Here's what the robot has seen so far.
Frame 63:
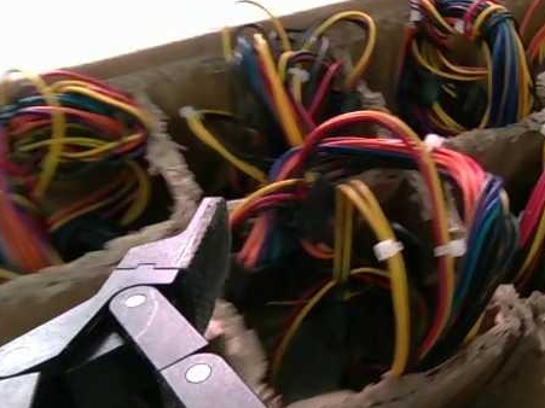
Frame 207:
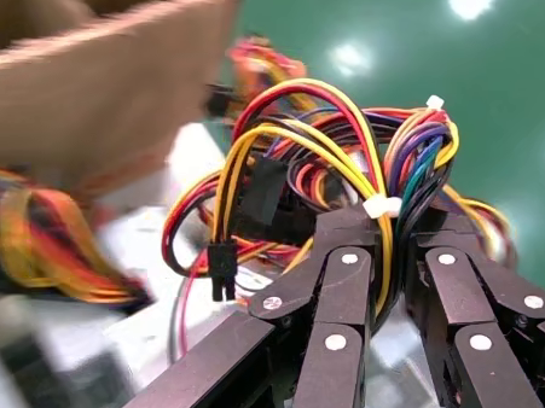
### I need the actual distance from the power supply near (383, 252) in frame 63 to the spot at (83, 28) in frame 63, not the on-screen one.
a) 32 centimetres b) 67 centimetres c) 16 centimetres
b)

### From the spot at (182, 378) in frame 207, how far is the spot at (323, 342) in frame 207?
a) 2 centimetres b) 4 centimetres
a)

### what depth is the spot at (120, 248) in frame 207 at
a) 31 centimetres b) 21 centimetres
a)

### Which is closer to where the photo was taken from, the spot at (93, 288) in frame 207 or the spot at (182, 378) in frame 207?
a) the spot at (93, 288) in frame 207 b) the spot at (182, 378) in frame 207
b)

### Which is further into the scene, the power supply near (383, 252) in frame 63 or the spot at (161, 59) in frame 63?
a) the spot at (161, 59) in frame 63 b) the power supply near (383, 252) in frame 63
a)

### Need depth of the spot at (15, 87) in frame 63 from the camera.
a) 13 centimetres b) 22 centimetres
b)

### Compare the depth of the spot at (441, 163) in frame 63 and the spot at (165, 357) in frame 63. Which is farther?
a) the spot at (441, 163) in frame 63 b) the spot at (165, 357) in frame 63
a)

